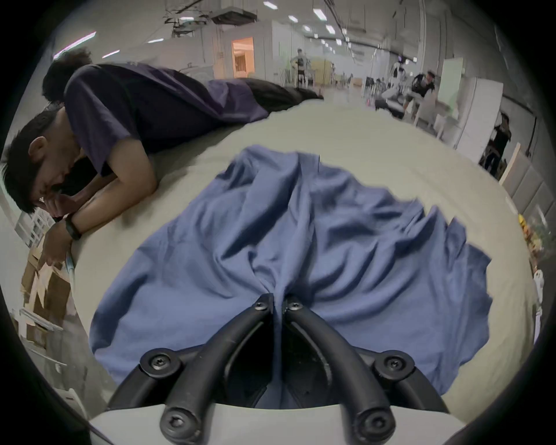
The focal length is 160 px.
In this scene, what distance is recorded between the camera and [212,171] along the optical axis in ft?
0.822

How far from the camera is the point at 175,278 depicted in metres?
0.134

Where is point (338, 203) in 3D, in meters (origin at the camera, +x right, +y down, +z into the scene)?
(0.071, -0.024, 0.187)

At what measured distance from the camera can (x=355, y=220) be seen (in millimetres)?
162

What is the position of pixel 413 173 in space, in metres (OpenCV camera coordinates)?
(0.282, -0.103, 0.259)

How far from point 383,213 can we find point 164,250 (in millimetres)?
250

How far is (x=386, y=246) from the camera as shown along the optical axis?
0.144 metres

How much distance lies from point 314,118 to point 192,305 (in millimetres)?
551

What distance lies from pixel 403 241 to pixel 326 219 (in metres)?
0.092

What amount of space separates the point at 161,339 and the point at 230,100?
0.515 meters

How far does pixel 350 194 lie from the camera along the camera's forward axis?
19.1 centimetres

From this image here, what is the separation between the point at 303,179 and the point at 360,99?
5453mm

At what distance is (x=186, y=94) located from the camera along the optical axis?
23.2 centimetres

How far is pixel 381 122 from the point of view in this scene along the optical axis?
494mm

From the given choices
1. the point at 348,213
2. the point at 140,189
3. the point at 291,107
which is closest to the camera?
the point at 348,213

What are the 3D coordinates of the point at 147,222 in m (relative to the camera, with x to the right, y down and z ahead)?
(-0.186, -0.001, 0.187)

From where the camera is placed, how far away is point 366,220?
16.6cm

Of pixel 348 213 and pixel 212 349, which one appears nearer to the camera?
pixel 212 349

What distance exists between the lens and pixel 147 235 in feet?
0.568

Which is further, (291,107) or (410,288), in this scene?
(291,107)

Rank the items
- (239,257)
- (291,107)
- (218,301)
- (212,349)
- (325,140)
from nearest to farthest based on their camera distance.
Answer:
(212,349) → (218,301) → (239,257) → (325,140) → (291,107)

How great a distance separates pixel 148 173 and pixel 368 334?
0.375m

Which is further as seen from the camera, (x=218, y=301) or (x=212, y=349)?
(x=218, y=301)
